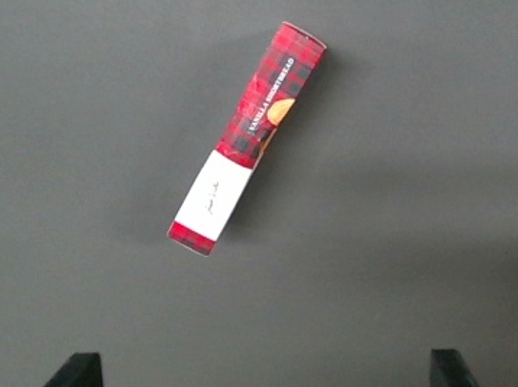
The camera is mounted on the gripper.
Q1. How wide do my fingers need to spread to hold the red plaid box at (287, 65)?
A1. For the red plaid box at (287, 65), the width is 36 mm.

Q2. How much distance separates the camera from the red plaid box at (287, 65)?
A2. In camera coordinates, the red plaid box at (287, 65) has a depth of 456 mm.

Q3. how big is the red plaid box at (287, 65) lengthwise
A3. The span of the red plaid box at (287, 65) along its longest direction is 220 mm.

